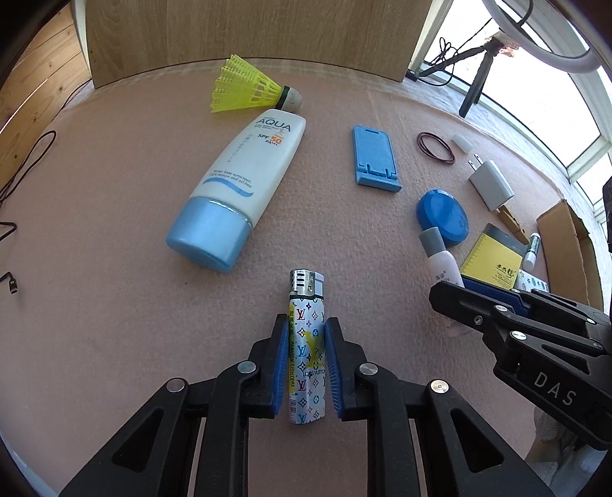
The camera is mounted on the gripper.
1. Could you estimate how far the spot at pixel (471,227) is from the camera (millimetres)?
About 182mm.
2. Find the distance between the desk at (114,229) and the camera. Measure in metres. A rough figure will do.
0.13m from the camera.
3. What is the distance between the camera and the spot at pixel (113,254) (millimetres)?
124mm or so.
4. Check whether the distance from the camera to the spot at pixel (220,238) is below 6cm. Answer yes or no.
no
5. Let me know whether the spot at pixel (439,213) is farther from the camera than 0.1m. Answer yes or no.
yes
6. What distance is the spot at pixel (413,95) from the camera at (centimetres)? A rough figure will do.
Around 27cm.
